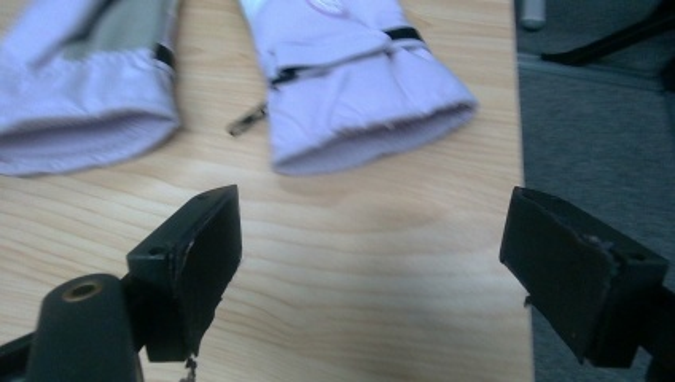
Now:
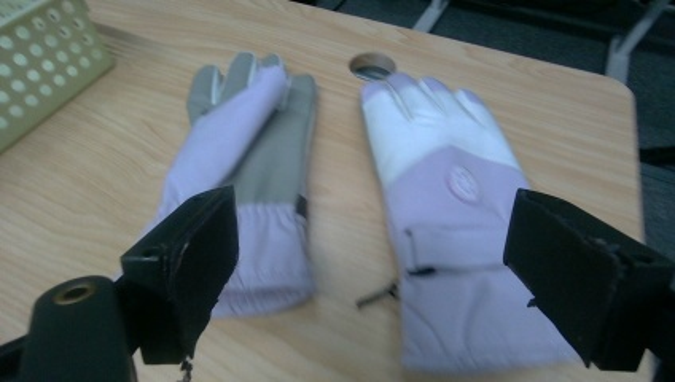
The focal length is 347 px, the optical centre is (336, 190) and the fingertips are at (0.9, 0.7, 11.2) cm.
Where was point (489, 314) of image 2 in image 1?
[351, 95]
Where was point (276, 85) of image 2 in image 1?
out of view
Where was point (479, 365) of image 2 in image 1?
[338, 131]
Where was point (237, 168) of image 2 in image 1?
[88, 29]
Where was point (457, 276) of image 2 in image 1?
[321, 77]
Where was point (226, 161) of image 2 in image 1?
[70, 17]
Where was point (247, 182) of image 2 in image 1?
[100, 39]
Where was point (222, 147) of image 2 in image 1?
[61, 3]
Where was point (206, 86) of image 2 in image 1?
out of view
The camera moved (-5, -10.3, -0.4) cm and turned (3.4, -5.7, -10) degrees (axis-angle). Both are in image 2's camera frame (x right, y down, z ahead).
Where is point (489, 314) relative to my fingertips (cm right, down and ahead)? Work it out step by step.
Same point in image 1: (351, 95)
Lens distortion: small
Without the rotation = (351, 95) rotated by (-3.4, 5.7, 10) degrees = (400, 123)
Parallax in y = 123 − 314 = -191 px
Pixels from centre = 123 − 190 = -67 px
Depth = (focal length × move down − pixels from centre × move ahead) / parallax = (347 × (-10.3) − (-67) × (-0.4)) / (-191) = (-3574.1 − 26.8) / (-191) = -3600.9 / (-191) = 18.9 cm
Right of the camera = (x − centre x) × depth / focal length = (489 − 336) × 18.9 / 347 = 8.3 cm
Down from the camera = (y − centre y) × depth / focal length = (314 − 190) × 18.9 / 347 = 6.8 cm
Offset = (right, down, depth) − fingertips = (8.3, 6.8, 18.9) − (0.9, 0.7, 11.2) = (7.4, 6.1, 7.7) cm
Would closing now pinch that exact spot? no
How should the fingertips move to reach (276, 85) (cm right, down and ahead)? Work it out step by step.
Same point in image 1: out of view, so can't triangulate
Depth by eye ≈ 26.9 cm
Right of the camera = (x − centre x) × depth / focal length = (276 − 336) × 26.9 / 347 = -4.7 cm
Down from the camera = (y − centre y) × depth / focal length = (85 − 190) × 26.9 / 347 = -8.1 cm
Offset = (right, down, depth) − fingertips = (-4.7, -8.1, 26.9) − (0.9, 0.7, 11.2) = (-5.6, -8.8, 15.7) cm
Would closing now pinch that exact spot? no
